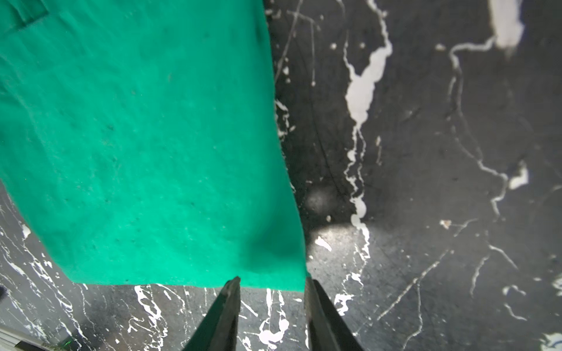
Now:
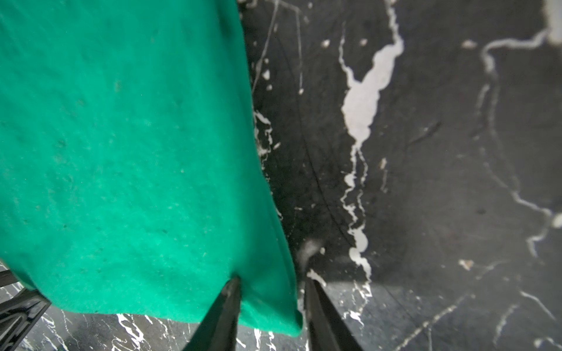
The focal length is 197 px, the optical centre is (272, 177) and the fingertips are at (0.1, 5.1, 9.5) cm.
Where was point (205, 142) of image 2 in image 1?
[238, 119]
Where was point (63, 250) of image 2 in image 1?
[103, 222]
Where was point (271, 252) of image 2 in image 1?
[283, 224]
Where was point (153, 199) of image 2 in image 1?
[187, 172]
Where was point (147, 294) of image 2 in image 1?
[175, 261]
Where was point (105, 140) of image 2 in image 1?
[153, 121]
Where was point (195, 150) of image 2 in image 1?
[227, 129]
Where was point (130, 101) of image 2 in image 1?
[179, 87]
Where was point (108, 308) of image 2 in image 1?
[138, 276]
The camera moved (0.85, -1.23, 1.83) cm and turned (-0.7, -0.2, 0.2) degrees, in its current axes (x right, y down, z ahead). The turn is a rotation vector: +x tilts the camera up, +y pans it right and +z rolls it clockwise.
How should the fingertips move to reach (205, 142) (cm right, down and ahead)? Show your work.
In image 1: (238, 119)
Lens distortion: small
Corrected for the turn = (238, 119) rotated by (0.7, 0.2, -0.2) degrees = (238, 117)
Disparity in x = 238 − 205 = 33 px
Pixels from centre = 238 − 272 = -34 px
Depth = (focal length × move right − pixels from centre × move ahead) ÷ disparity = (197 × 0.85 − (-34) × 1.83) ÷ 33 = (167.45 − (-62.22)) ÷ 33 = 229.67 ÷ 33 = 7.0 cm
Right of the camera = (x − centre x) × depth ÷ focal length = (205 − 272) × 7.0 ÷ 197 = -2.4 cm
Down from the camera = (y − centre y) × depth ÷ focal length = (142 − 177) × 7.0 ÷ 197 = -1.2 cm
Offset = (right, down, depth) − fingertips = (-2.4, -1.2, 7.0) − (0.1, 5.1, 9.5) = (-2.5, -6.3, -2.5) cm
Between the fingers? no
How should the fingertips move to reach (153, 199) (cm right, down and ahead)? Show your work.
In image 1: (187, 172)
Lens distortion: small
Corrected for the turn = (187, 172) rotated by (0.7, 0.2, -0.2) degrees = (188, 170)
Disparity in x = 188 − 153 = 35 px
Pixels from centre = 188 − 272 = -84 px
Depth = (focal length × move right − pixels from centre × move ahead) ÷ disparity = (197 × 0.85 − (-84) × 1.83) ÷ 35 = (167.45 − (-153.72)) ÷ 35 = 321.17 ÷ 35 = 9.2 cm
Right of the camera = (x − centre x) × depth ÷ focal length = (153 − 272) × 9.2 ÷ 197 = -5.6 cm
Down from the camera = (y − centre y) × depth ÷ focal length = (199 − 177) × 9.2 ÷ 197 = 1.0 cm
Offset = (right, down, depth) − fingertips = (-5.6, 1.0, 9.2) − (0.1, 5.1, 9.5) = (-5.7, -4.1, -0.3) cm
Between the fingers? no
